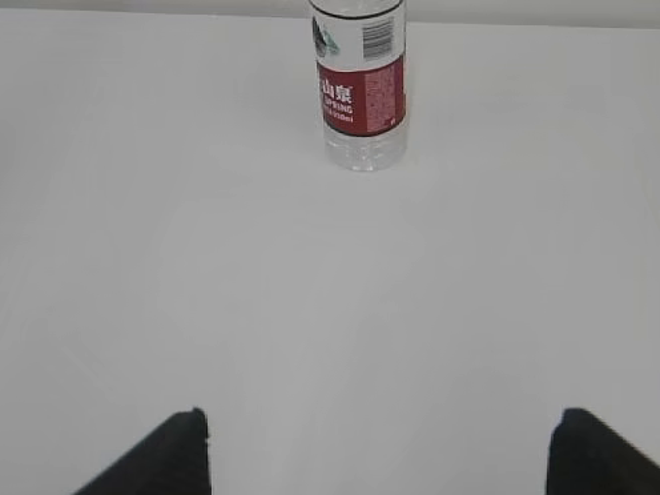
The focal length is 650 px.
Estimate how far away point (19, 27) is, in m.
0.622
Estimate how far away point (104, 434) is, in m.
0.363
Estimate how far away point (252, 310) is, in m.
0.415
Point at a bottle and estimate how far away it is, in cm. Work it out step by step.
Location: (358, 33)
Edge pixels: (319, 86), (403, 84)
Size in the image = sqrt((403 - 319)**2 + (86 - 84)**2) = 84 px
Physical size ~ 5.7 cm
Depth = focal length * physical size / size in the image = 650 * 5.7 / 84 = 44.1 cm
